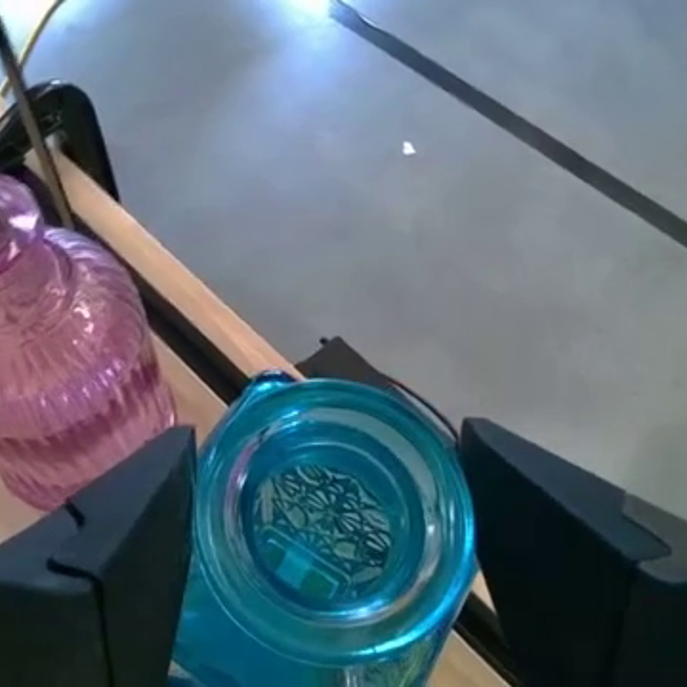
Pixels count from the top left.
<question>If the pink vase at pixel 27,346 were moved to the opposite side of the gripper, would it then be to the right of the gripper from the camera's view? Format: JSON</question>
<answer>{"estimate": "yes"}</answer>
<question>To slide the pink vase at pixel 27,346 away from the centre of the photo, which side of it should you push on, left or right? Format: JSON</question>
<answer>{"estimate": "right"}</answer>
